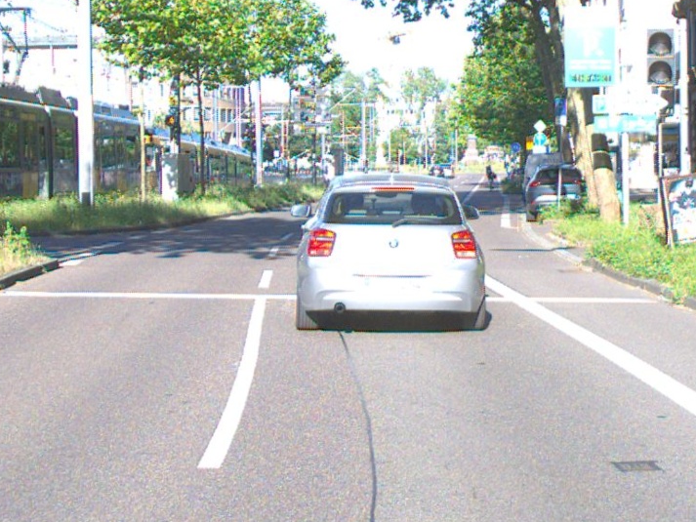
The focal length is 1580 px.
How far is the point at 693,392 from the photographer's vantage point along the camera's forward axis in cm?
1075

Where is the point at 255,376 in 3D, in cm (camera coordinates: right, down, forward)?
(-68, 80, 1177)

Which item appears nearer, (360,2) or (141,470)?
(141,470)

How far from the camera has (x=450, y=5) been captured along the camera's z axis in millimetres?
68339

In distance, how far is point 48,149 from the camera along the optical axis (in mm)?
43865

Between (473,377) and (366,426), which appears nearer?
(366,426)

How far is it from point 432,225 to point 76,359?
324 cm

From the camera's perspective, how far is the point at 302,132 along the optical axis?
7602 cm

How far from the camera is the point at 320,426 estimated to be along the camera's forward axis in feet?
30.9

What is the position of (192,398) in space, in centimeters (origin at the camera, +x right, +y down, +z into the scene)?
(-102, 86, 1053)

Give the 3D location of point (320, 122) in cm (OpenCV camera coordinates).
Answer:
(-130, -638, 7603)

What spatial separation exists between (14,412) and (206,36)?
33.6m

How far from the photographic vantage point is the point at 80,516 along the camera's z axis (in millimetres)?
7148

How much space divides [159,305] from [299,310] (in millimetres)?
1616

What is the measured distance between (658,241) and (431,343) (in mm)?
9198

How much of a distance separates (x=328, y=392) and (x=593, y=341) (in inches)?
150

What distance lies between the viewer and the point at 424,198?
546 inches

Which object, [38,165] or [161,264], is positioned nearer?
[161,264]

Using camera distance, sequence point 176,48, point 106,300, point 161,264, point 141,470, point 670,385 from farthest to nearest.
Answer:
point 176,48
point 161,264
point 106,300
point 670,385
point 141,470

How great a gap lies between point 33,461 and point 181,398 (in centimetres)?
221

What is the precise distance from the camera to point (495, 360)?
12.7 metres

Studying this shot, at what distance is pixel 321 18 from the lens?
226 feet

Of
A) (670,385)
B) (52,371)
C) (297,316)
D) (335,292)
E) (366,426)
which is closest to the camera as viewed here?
(366,426)
